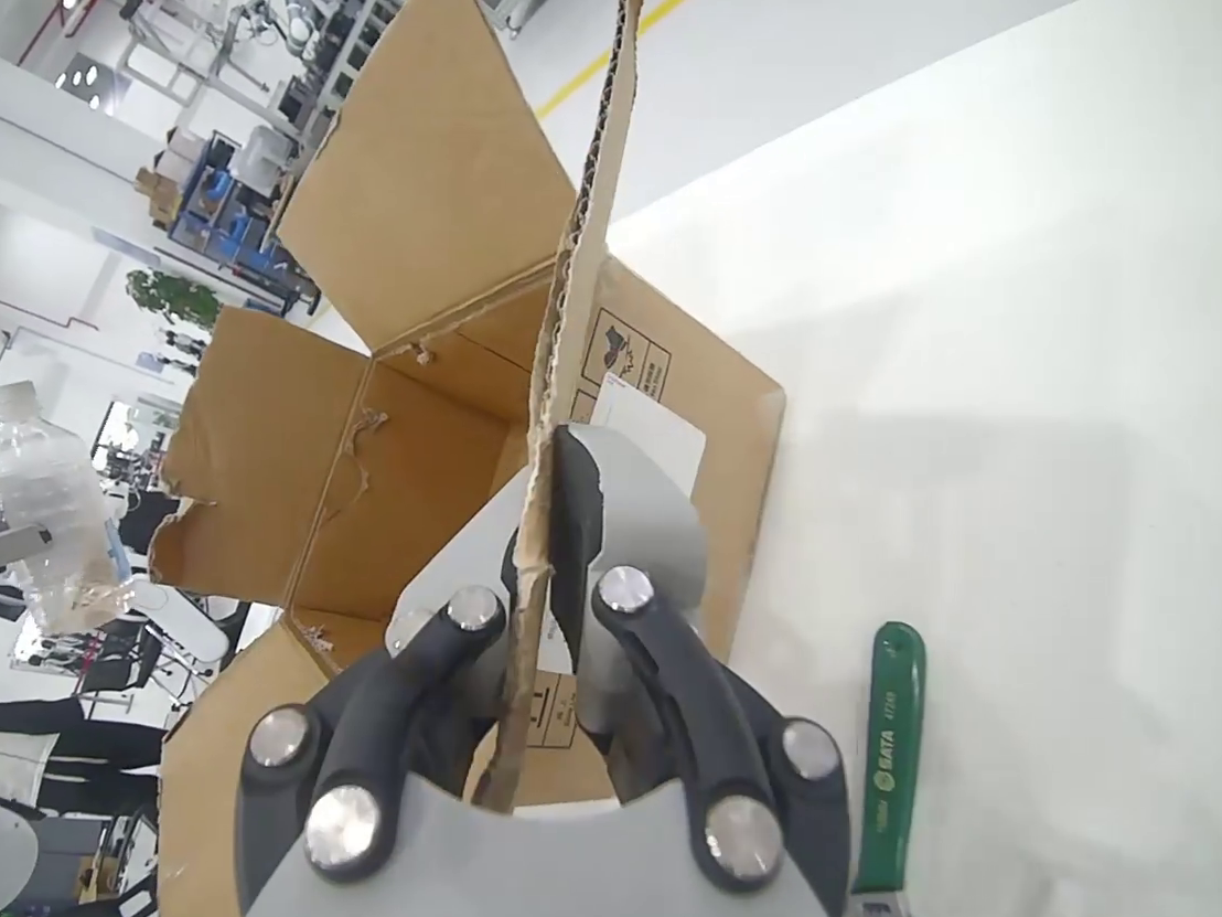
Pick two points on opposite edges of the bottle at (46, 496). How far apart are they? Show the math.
Physical size ≈ 17.7 cm
Edges: (10, 385), (90, 627)
Apparent size = √((90 - 10)² + (627 - 385)²) = 255 px
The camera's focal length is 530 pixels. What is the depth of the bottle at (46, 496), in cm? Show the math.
Depth = focal length · physical size / apparent size = 530 · 17.7 / 255 = 36.8 cm
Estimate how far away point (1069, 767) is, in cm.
17.1
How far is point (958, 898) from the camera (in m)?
0.183
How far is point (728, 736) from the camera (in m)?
0.066
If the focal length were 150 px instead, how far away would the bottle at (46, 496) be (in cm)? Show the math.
Depth = focal length · physical size / apparent size = 150 · 17.7 / 255 = 10.4 cm
